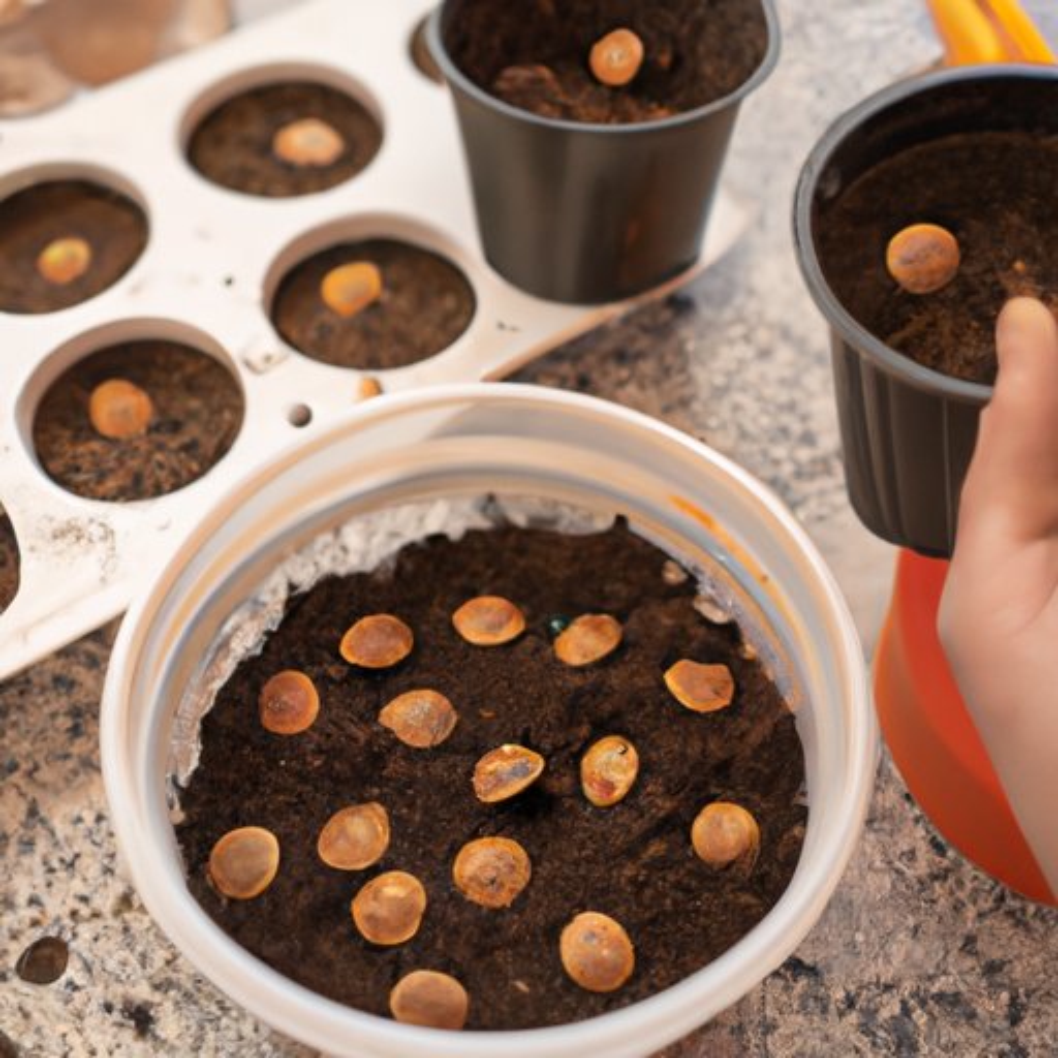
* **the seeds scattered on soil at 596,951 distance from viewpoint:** 0.317 meters
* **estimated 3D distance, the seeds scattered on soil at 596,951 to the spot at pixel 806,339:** 0.158 meters
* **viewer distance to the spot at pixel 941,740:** 0.344 meters
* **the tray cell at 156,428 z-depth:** 0.399 meters
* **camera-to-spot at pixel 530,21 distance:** 0.403 meters
